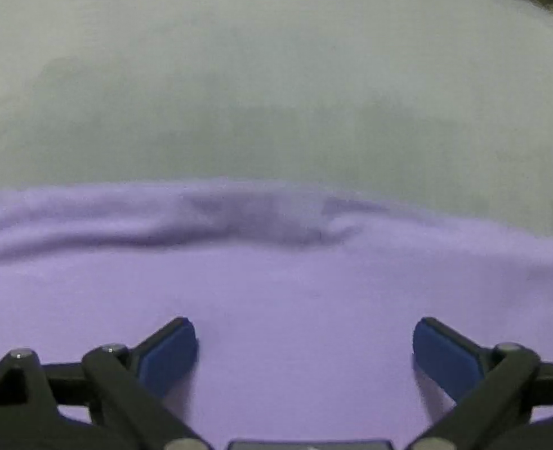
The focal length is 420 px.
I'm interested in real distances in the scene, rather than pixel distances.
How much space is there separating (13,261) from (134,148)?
0.11 metres

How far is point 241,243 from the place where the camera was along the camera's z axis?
0.643 ft

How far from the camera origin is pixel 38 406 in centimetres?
6.7

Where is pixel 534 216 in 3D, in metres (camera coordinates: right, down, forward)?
(0.158, -0.006, 0.225)

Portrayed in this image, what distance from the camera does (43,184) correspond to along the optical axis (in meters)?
0.23

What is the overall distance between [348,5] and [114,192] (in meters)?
0.45

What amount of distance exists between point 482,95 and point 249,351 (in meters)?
0.32

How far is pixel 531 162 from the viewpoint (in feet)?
0.88

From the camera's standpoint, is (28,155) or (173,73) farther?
(173,73)

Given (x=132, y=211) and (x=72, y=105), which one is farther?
(x=72, y=105)

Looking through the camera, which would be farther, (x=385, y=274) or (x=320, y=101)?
(x=320, y=101)

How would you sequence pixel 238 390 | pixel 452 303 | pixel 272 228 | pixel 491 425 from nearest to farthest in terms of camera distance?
1. pixel 491 425
2. pixel 238 390
3. pixel 452 303
4. pixel 272 228

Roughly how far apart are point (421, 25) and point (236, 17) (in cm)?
23.3

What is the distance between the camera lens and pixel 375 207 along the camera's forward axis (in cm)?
21.6

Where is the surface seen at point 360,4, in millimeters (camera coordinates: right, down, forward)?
(111, -306, 520)

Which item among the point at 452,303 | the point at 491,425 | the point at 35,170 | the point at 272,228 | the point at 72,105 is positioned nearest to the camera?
the point at 491,425

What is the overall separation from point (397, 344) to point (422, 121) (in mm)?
191

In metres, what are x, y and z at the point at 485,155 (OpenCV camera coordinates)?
(0.147, -0.050, 0.269)

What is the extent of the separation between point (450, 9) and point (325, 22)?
0.27 meters

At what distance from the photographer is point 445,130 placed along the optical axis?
0.29 metres

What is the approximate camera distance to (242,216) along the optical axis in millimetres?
203

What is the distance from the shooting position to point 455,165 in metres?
0.26

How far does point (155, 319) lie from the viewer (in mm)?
165
